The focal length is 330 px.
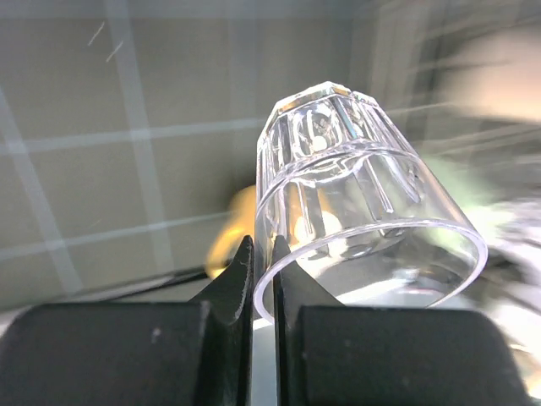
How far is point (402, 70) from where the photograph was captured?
38.7 cm

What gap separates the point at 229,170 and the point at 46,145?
176 millimetres

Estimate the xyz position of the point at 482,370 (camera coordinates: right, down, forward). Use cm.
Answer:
(2.0, 1.5, 3.1)

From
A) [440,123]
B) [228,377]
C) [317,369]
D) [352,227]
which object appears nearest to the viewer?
[317,369]

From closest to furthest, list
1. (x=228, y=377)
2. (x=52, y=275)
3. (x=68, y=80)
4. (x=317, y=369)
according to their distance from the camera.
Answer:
(x=317, y=369) → (x=228, y=377) → (x=68, y=80) → (x=52, y=275)

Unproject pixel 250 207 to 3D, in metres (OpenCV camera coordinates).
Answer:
(-0.022, 0.003, 0.350)

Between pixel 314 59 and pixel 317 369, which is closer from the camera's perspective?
pixel 317 369

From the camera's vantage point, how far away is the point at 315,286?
3.67 inches

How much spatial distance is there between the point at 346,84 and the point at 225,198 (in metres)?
0.189

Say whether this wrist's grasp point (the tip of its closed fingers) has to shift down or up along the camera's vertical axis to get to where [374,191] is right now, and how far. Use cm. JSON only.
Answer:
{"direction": "up", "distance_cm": 2.2}

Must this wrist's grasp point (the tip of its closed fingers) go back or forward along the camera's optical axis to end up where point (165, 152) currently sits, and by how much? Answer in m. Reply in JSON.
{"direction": "forward", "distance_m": 0.190}

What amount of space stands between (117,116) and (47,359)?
1.038 feet

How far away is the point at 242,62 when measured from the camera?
321 mm

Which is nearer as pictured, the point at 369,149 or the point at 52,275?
the point at 369,149

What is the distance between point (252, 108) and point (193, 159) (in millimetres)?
82

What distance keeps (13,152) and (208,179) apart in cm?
17.9

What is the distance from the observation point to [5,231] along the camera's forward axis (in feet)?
1.057

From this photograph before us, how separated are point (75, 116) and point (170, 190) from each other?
11.3 cm

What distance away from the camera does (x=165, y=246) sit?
395mm

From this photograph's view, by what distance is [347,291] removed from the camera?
13.9cm

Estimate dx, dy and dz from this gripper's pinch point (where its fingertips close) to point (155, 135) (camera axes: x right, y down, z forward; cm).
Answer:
(-11.2, -8.7, 17.8)

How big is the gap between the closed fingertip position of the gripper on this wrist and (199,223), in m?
0.260

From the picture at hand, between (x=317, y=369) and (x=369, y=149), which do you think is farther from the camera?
(x=369, y=149)

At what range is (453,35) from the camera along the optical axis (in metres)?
0.387

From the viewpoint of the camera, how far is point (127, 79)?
0.294m

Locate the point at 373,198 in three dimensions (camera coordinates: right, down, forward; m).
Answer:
(0.031, -0.002, 0.101)

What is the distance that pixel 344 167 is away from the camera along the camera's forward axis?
0.364 ft
